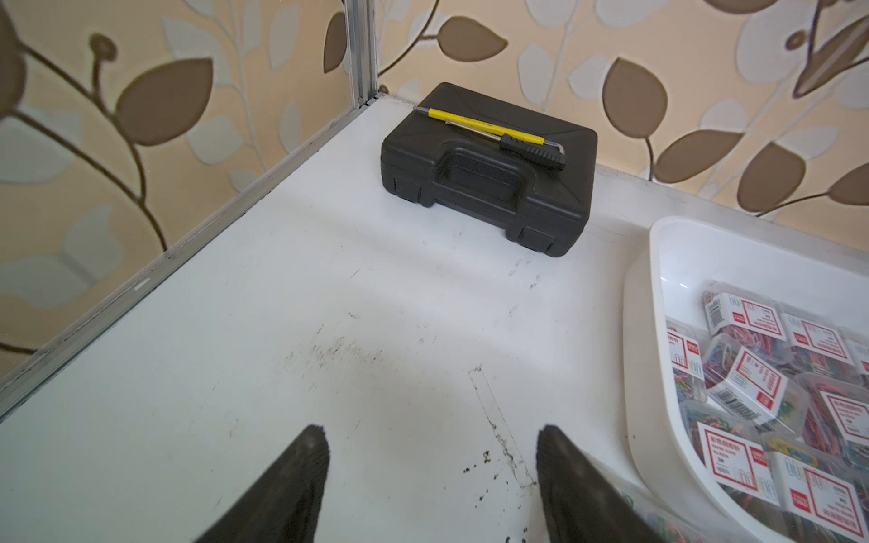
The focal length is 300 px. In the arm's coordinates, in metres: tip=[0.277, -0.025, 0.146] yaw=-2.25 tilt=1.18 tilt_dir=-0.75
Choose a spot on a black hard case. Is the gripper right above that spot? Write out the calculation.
Black hard case: pixel (489, 173)
Spot straight below the gripper: (399, 495)
Gap right in the picture ≈ 0.079 m
Gap up in the picture ≈ 0.277 m
Picture right, in the arm's axes = (cos(yaw), sin(yaw)) = (cos(-2.25), sin(-2.25)) = (-0.628, -0.778)
Picture up, in the arm's axes = (-sin(yaw), cos(yaw)) = (0.778, -0.628)
Move = gap right × picture right + gap up × picture up = 0.079 × (-0.628, -0.778) + 0.277 × (0.778, -0.628) = (0.166, -0.235) m
New position = tip + move = (0.277, -0.025) + (0.166, -0.235) = (0.443, -0.260) m
Distance to move = √(0.166² + (-0.235)²) = 0.288 m
Lined up (within 0.02 m)? 0.288 ≥ 0.02, so no
